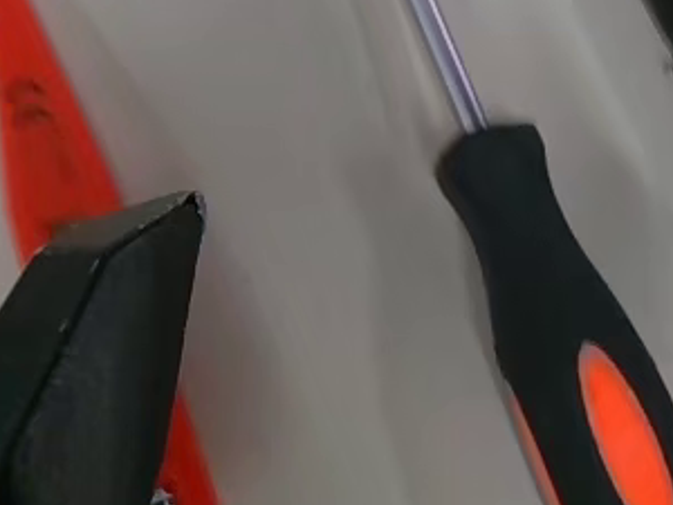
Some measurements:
Q: Can you see whether pixel (593, 369) or pixel (552, 21) is farther from the camera? Return JSON.
A: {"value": "pixel (552, 21)"}
Q: What's the depth of pixel (463, 411) in this frame (mm)? Return JSON.
A: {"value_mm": 145}
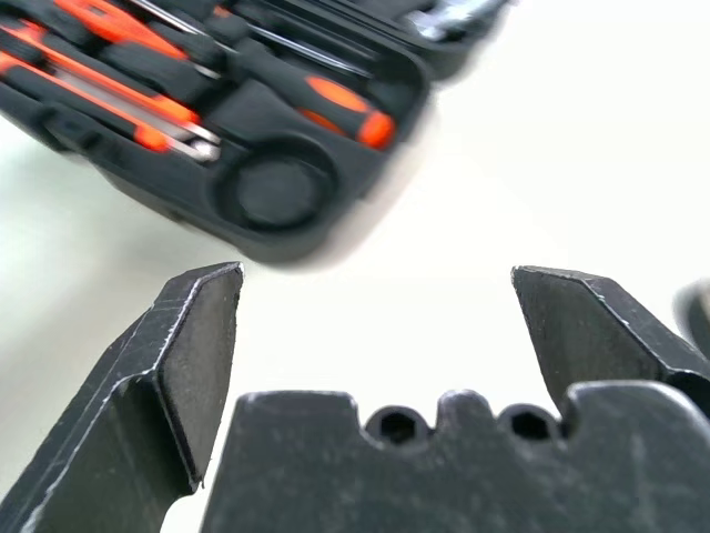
Q: Can you see whether pixel (450, 187) or pixel (667, 451) is farther from the camera? Return JSON.
A: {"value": "pixel (450, 187)"}
Q: What's the depth of pixel (330, 297) in this frame (mm)? Return JSON.
A: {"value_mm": 188}
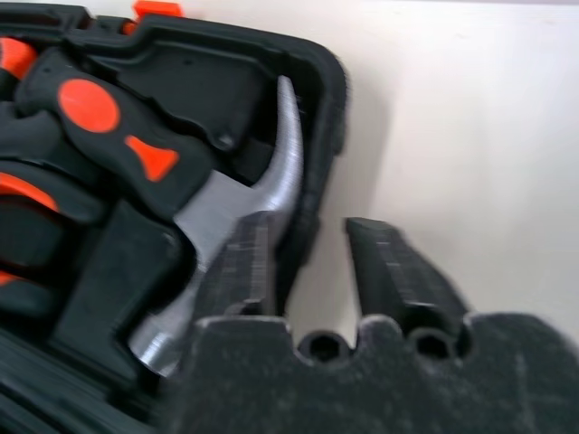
Q: What's the depth of pixel (472, 155) in this frame (mm)? Return JSON.
A: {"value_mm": 136}
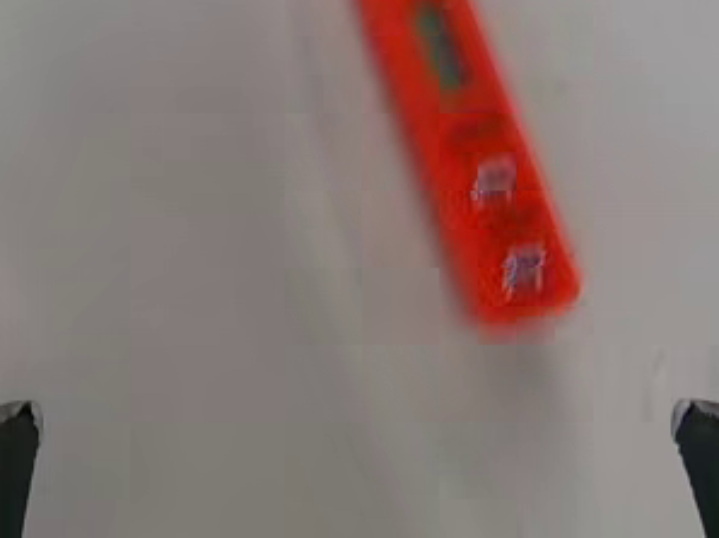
Q: What's the depth of pixel (423, 8) in this frame (mm)? Return JSON.
A: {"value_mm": 158}
